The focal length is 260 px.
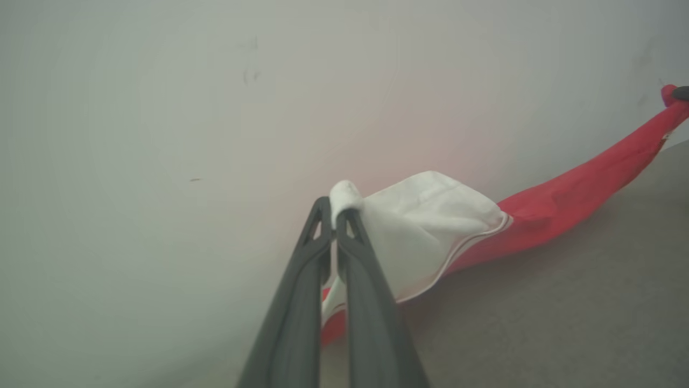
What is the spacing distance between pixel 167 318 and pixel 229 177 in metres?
0.24

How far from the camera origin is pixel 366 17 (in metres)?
0.32

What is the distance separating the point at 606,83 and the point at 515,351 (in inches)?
20.63

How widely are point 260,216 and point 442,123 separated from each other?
302 mm

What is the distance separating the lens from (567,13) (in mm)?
388

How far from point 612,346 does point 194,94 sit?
452 mm

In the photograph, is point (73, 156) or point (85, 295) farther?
point (85, 295)

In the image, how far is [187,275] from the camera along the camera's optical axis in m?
0.38

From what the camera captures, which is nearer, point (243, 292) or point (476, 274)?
point (476, 274)

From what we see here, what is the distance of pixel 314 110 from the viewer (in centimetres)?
34.7

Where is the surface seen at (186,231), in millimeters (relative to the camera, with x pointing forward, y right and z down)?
(361, -218, 66)

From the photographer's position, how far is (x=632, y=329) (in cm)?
18.4

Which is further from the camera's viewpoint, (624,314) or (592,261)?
(592,261)

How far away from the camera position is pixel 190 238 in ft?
1.20

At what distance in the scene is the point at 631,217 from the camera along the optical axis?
0.943 ft

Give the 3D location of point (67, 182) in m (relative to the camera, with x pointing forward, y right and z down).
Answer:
(0.306, -0.338, -0.002)

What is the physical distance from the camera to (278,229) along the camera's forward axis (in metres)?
0.39

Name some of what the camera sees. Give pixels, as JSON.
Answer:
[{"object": "red jersey", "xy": [570, 197]}]
